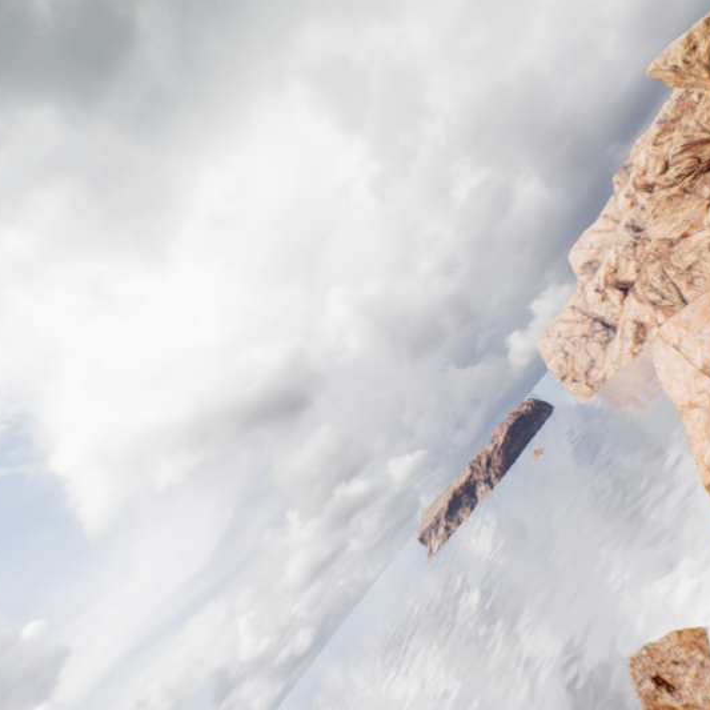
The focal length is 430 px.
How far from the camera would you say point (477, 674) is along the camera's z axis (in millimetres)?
74013

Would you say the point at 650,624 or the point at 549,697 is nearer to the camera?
the point at 650,624

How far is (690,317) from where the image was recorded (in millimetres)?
29823

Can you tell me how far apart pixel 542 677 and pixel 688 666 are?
990 inches

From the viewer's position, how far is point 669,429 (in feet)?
245

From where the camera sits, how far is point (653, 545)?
5451 centimetres

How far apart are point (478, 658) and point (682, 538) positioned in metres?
45.8

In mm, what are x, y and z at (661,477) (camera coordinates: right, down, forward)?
(47031, 18425, 65060)

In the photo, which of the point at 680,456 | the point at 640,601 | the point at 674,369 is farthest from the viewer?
the point at 680,456

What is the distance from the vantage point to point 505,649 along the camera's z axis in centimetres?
7133

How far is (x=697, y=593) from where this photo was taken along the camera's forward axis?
4222 cm

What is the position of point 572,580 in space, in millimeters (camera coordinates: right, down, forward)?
(34131, 34838, 67571)

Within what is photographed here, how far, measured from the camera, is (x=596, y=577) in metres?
61.6

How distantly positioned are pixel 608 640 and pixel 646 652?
10.6 meters

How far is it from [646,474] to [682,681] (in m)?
40.9

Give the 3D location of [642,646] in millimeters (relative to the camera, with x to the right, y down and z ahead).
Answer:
(27266, 27311, 40932)

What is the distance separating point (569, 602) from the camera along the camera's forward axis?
208 ft

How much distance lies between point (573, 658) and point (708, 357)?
42675 millimetres

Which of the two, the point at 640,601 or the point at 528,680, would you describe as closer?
the point at 640,601

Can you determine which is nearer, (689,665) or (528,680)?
(689,665)

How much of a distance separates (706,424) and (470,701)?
61.3 meters

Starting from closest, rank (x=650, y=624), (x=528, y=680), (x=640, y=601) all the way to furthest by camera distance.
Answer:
(x=650, y=624) < (x=640, y=601) < (x=528, y=680)

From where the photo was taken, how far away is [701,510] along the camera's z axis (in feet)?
166
